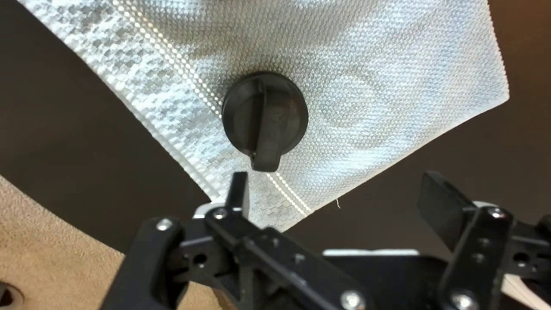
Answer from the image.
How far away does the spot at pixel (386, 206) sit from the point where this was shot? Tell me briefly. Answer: Approximately 39.9 cm.
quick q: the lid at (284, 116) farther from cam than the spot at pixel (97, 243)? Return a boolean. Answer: False
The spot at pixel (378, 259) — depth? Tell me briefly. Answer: Close to 9.4 cm.
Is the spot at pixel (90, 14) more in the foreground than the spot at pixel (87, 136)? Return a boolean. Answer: True
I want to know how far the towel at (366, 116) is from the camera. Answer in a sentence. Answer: I'd say 33.4 cm.
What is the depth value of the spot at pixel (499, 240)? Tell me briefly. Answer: 9.3 cm from the camera.
